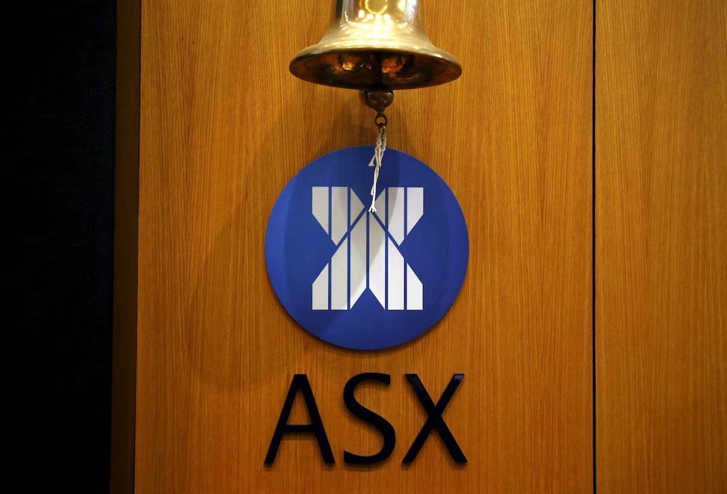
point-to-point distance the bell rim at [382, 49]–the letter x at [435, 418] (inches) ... 18.6
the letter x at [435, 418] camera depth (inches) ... 43.5
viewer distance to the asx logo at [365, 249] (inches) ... 43.5
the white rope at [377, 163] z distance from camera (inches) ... 42.4
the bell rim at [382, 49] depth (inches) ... 36.3
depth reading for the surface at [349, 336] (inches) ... 43.4
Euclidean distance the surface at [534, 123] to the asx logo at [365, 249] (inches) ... 10.7
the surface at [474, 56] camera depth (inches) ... 44.1
